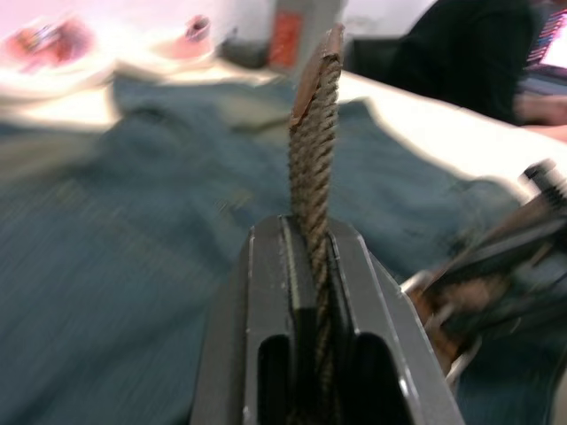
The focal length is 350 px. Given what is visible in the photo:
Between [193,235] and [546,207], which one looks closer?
[546,207]

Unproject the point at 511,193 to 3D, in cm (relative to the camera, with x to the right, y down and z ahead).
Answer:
(21.6, -1.6, 32.3)

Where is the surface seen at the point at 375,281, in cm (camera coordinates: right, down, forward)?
(1.7, 1.3, 6.4)

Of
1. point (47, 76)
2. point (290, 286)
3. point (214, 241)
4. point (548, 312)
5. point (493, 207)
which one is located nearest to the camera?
point (290, 286)

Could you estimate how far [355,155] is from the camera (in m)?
0.380

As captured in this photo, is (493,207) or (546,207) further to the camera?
(493,207)

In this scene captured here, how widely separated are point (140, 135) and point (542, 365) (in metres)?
0.312

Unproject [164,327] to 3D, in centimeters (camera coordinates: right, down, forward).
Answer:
(-5.8, 5.7, 17.2)

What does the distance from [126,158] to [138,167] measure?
0.013 meters

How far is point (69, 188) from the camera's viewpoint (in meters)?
0.237

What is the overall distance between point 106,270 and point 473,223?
26.3cm

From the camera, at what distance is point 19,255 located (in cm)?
19.0

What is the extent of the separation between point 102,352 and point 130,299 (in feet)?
0.103

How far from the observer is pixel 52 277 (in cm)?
18.4

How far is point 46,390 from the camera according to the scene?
0.458 feet

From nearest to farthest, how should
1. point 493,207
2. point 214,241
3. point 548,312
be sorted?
point 548,312, point 214,241, point 493,207

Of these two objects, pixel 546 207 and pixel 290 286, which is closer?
pixel 290 286

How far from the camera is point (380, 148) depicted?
40.6 cm

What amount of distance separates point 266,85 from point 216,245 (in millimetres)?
388

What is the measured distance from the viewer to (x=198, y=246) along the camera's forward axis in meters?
0.221

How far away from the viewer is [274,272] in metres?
0.064

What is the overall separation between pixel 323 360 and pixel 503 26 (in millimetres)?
1001

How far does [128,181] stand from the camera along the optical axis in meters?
0.261
